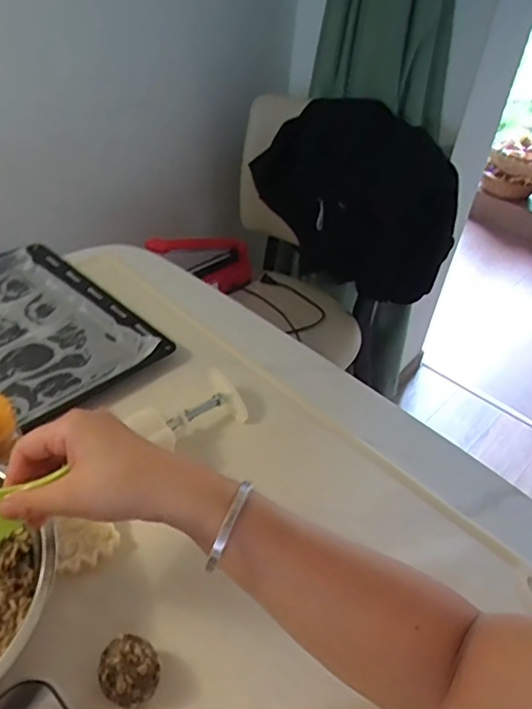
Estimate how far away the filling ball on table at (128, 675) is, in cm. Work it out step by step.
Opposite edges: (128, 633), (128, 708)
Actual span: about 5.1 cm
Apparent span = 708 - 633 = 75 px
Focal length: about 560 px
Depth = focal length * actual span / apparent span = 560 * 5.1 / 75 = 38.1 cm
